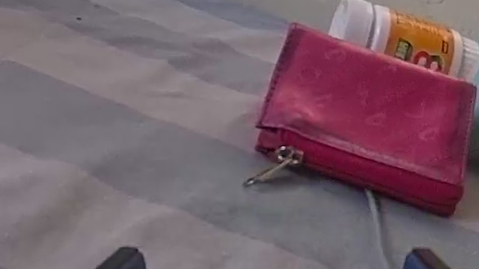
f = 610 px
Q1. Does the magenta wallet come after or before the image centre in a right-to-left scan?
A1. before

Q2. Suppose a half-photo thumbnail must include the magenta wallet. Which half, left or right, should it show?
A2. right

